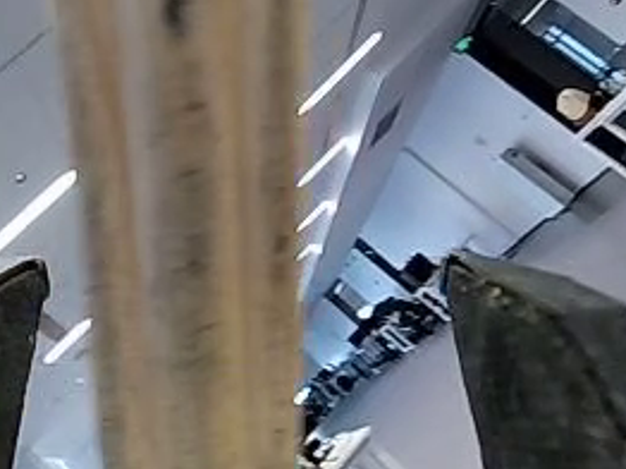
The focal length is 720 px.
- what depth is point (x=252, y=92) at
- 3.3 in
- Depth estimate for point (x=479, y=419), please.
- 3.9 in
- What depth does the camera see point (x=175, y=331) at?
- 3.4 in
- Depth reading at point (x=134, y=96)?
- 3.2 in
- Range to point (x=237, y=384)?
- 3.5 in
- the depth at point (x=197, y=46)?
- 3.2 in
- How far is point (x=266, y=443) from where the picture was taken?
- 3.6 in
